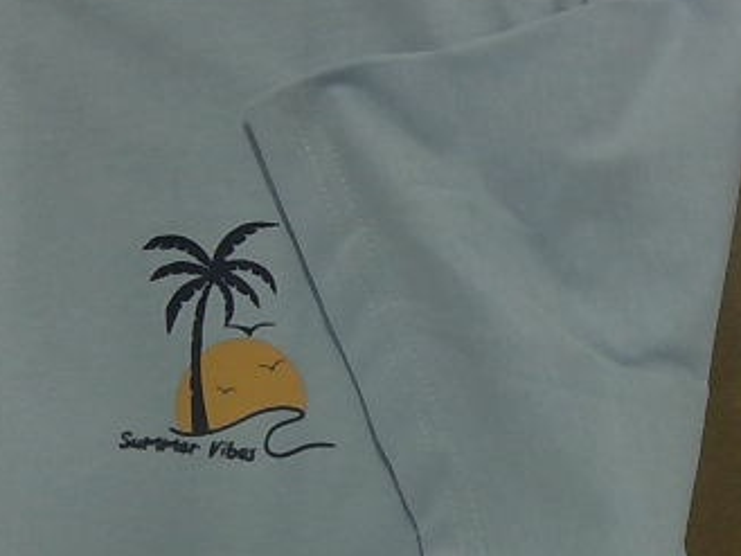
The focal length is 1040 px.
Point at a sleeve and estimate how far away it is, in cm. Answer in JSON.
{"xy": [505, 203], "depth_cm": 29.9}
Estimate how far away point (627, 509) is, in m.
0.273
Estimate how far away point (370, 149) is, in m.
0.300
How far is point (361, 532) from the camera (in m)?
0.288
